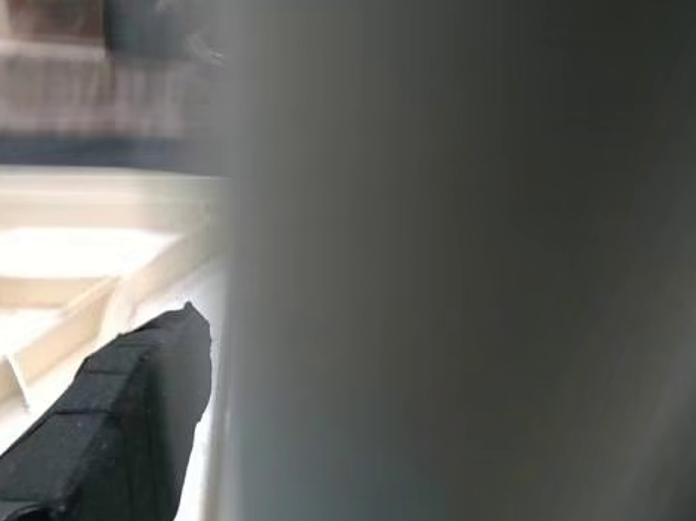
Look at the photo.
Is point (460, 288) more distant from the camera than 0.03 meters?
Yes.
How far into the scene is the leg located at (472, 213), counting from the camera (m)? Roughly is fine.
0.07
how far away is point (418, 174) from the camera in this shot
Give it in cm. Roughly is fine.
7
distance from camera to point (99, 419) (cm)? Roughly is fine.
7
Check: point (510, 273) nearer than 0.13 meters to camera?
Yes.
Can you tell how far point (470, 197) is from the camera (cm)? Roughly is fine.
7
